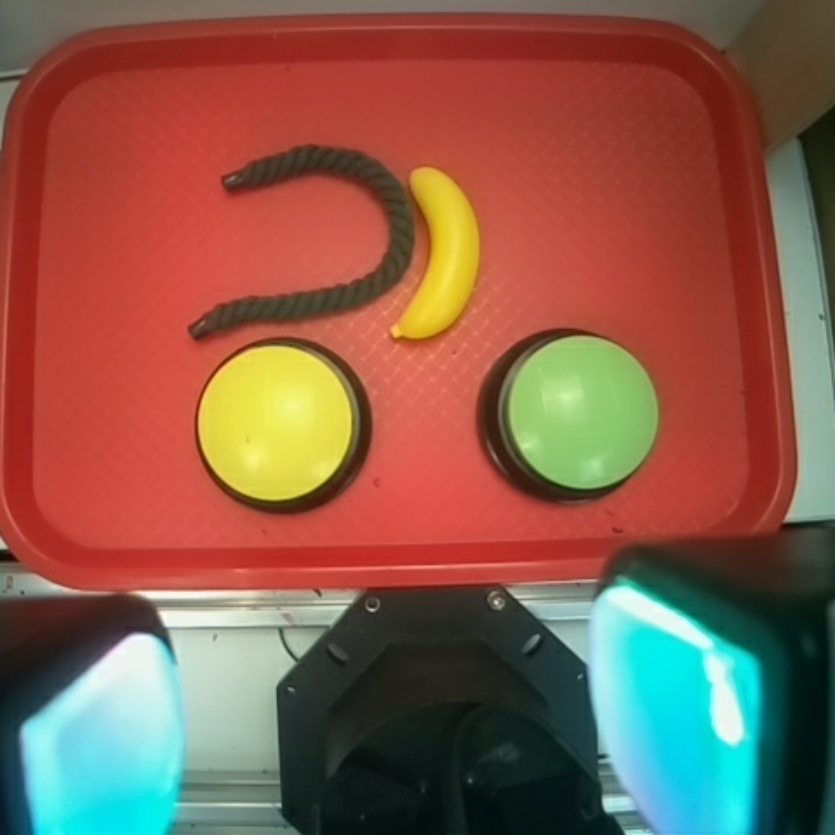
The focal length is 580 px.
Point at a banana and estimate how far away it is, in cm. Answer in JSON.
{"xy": [439, 253], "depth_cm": 27.4}
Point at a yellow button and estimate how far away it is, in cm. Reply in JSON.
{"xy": [280, 423], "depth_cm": 25.7}
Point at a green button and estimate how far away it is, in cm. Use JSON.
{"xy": [574, 416], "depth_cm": 25.4}
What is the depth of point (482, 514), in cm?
28.1
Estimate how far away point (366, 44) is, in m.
0.288
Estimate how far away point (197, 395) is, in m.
0.287
